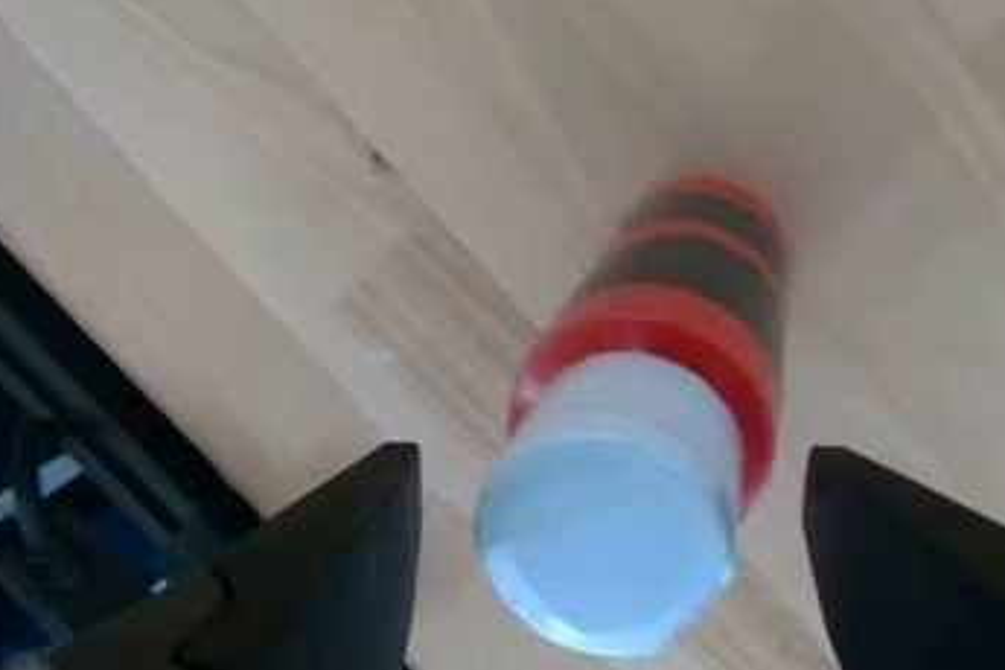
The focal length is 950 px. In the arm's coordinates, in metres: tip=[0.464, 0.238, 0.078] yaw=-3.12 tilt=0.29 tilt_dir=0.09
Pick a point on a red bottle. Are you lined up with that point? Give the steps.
Red bottle: at (648, 403)
Going straight down, the gripper lands at: (626, 485)
Error right in the picture ≈ 0.003 m
Error up in the picture ≈ 0.014 m
Picture right, in the arm's axes = (cos(yaw), sin(yaw)) = (cos(-3.12), sin(-3.12)) = (-1.000, -0.022)
Picture up, in the arm's axes = (-sin(yaw), cos(yaw)) = (0.022, -1.000)
Move = error right * picture right + error up * picture up = 0.003 * (-1.000, -0.022) + 0.014 * (0.022, -1.000) = (-0.003, -0.014) m
New position = tip + move = (0.464, 0.238) + (-0.003, -0.014) = (0.461, 0.224) m
Distance to move = sqrt((-0.003)^2 + (-0.014)^2) = 0.014 m
Lined up (within 0.02 m)? 0.014 < 0.02, so yes
